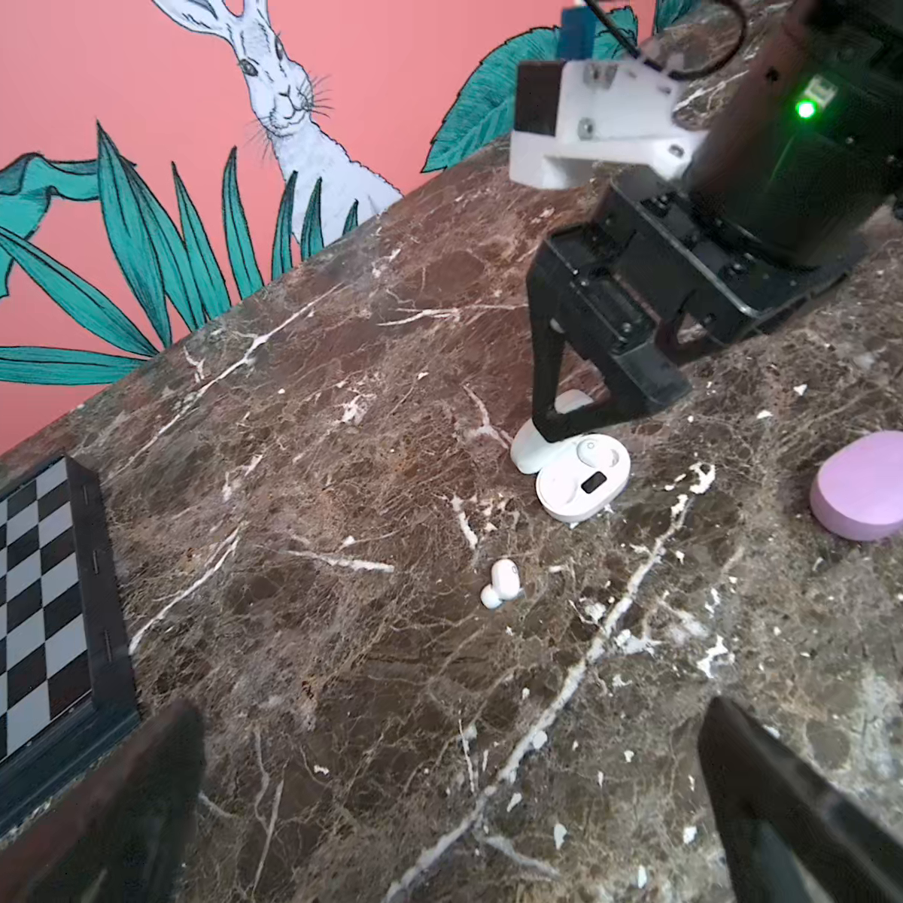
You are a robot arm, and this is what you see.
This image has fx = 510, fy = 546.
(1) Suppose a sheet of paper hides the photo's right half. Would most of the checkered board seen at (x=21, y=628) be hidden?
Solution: No
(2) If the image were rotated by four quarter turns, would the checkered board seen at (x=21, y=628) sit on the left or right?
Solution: Left
